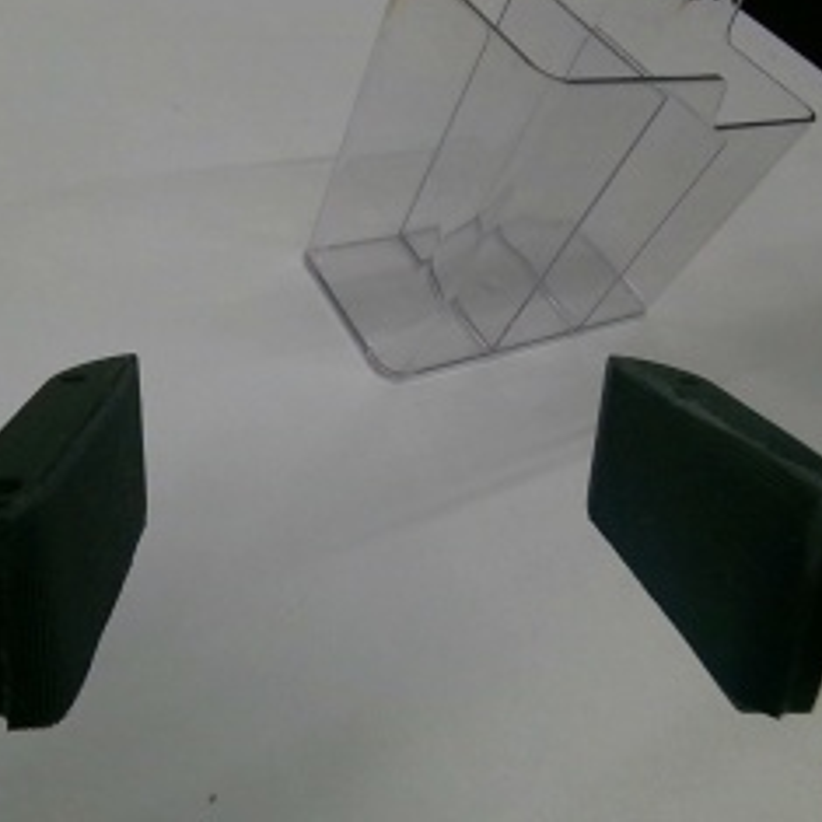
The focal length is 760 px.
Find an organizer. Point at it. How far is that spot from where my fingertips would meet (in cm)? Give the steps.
Where the fingertips would meet: at (389, 416), depth ≈ 11.2 cm
Organizer: at (571, 127), depth ≈ 16.9 cm
Forward = object depth − fingertip depth = 16.9 − 11.2 = 5.7 cm
Right of the fingertips ≈ 4.6 cm
Down from the fingertips ≈ -6.3 cm
Distance = √(forward² + right² + down²) = √(5.7² + 4.6² + (-6.3)²) = 9.7 cm
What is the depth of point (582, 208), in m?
0.200
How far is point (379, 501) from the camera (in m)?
0.206
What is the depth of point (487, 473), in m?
0.223
